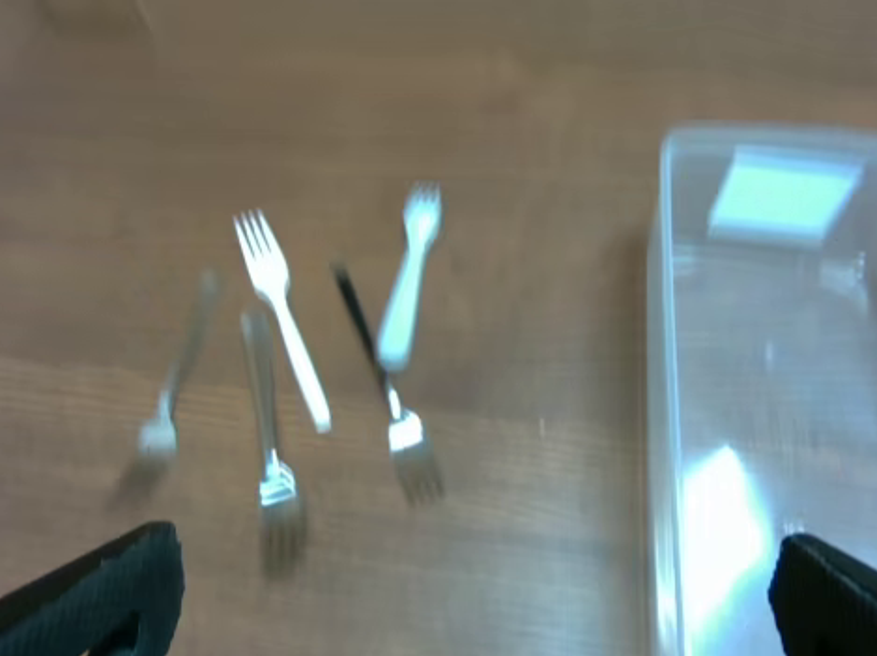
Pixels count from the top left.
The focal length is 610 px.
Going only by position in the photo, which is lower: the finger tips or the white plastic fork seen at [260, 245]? the finger tips
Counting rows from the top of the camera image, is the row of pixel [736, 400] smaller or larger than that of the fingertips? smaller
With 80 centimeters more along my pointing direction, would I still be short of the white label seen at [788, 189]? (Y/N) N
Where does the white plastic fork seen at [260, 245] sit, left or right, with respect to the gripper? left
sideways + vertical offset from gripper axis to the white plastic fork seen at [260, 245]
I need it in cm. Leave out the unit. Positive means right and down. (-16.8, 6.7)
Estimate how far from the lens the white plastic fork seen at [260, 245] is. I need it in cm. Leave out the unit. 46.1
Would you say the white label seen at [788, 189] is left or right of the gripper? right
